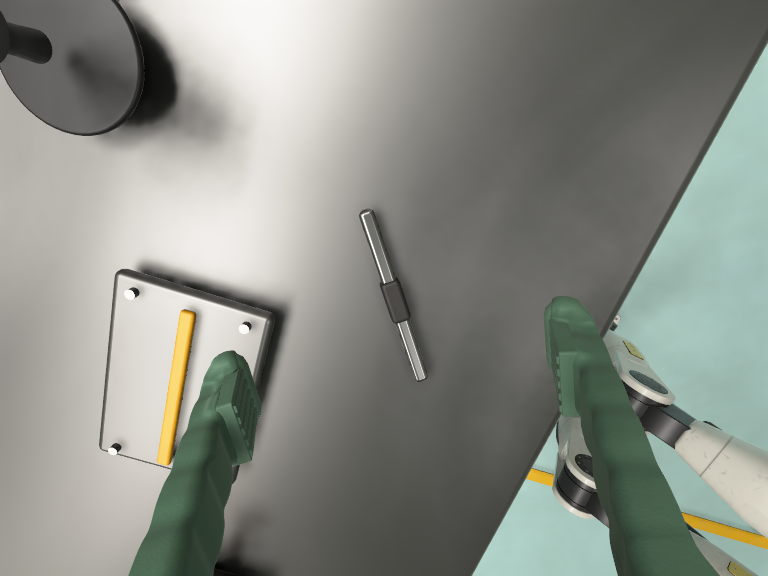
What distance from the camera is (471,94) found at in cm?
27.5

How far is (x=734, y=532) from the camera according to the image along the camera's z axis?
1455mm

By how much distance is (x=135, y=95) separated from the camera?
0.851 feet

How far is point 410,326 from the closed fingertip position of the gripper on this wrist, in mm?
149

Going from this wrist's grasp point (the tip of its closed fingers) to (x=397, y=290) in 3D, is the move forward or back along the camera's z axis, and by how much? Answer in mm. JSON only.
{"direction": "forward", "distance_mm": 135}

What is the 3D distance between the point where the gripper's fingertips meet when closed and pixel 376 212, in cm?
15.7

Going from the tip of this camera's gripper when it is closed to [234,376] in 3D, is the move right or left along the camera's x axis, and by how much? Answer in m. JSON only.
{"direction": "left", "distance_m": 0.064}

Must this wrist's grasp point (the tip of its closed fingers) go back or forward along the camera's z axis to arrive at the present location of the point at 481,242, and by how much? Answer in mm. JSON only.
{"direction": "forward", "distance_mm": 134}

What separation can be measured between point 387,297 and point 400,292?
0.011 metres

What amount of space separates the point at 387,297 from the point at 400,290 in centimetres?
1.1

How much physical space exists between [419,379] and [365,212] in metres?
0.144

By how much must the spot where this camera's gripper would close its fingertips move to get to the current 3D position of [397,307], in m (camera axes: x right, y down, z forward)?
(0.005, -0.015, 0.139)

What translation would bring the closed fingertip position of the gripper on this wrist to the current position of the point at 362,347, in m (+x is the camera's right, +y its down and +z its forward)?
(-0.023, 0.021, 0.167)

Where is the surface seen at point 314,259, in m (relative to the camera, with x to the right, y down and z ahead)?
(-0.055, -0.023, 0.318)

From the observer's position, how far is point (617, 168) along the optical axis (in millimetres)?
286

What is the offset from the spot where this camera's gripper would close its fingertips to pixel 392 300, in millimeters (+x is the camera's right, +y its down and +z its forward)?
(2, -20, 137)

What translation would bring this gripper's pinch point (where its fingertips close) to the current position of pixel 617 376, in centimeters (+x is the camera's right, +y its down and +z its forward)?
(6.2, -0.5, -6.0)

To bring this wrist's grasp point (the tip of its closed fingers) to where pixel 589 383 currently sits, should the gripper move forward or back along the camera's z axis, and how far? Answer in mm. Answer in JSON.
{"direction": "back", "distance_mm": 60}

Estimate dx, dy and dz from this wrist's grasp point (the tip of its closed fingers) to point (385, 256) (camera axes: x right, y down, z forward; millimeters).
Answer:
(-4, -54, 129)

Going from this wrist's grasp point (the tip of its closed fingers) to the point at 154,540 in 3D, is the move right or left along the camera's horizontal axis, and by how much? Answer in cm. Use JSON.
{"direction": "left", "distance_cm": 5.7}
